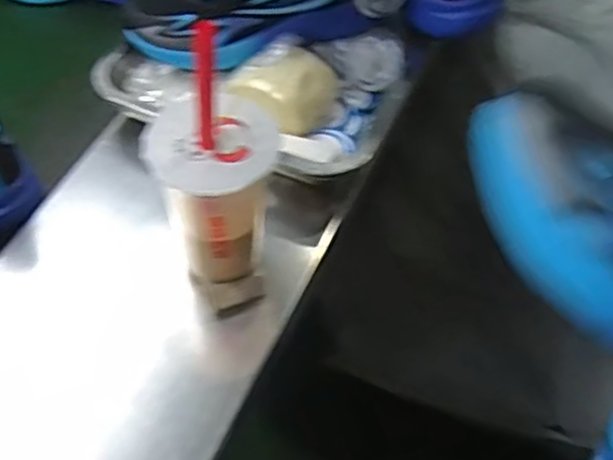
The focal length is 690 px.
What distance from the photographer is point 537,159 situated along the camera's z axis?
329mm

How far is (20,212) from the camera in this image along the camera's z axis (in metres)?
0.578

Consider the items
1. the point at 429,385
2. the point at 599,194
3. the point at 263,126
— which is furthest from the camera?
the point at 429,385

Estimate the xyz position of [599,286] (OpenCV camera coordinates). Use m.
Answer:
(0.121, 0.024, 0.308)

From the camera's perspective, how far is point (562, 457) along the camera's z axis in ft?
3.496

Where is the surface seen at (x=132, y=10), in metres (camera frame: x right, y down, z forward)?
(-0.161, -0.204, 0.624)

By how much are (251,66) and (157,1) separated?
0.106 m

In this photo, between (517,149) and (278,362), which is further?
(278,362)

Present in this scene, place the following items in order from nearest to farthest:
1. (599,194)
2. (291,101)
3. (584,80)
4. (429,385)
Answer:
(599,194)
(291,101)
(584,80)
(429,385)

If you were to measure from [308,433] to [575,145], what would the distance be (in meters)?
0.905

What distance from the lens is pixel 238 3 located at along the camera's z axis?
1.954 ft

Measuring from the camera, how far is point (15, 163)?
1.877 ft

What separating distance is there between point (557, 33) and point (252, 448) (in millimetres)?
750

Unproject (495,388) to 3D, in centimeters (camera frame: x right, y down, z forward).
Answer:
(28.1, 23.9, 109.7)

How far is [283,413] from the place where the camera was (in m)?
1.148

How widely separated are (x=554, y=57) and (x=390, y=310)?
0.457 meters

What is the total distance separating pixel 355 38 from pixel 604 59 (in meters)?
0.343

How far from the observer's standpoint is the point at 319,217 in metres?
0.621

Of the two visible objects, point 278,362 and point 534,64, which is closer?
point 534,64

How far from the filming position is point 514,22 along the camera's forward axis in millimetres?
880

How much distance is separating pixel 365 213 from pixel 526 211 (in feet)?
2.576

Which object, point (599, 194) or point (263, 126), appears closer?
point (599, 194)

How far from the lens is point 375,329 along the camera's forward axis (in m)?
1.142
